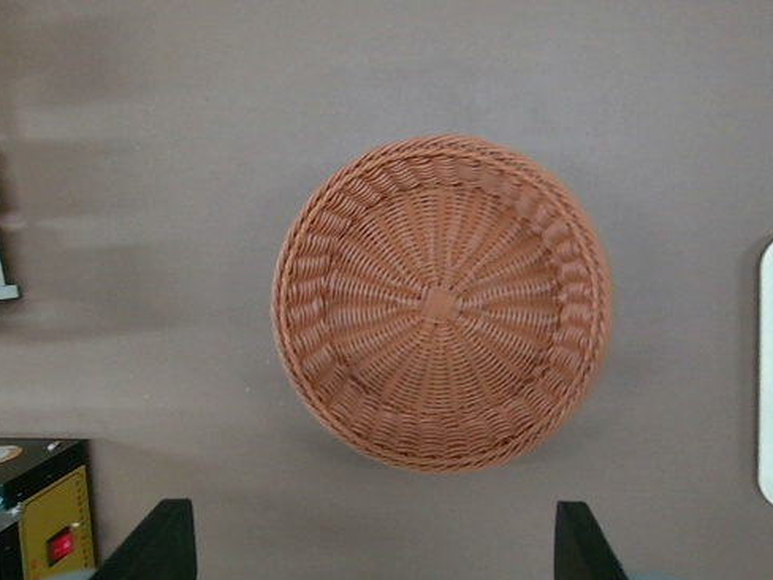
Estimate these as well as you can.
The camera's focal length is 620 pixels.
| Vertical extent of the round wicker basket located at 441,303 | 5.8 centimeters |
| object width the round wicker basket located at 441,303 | 29.5 centimeters |
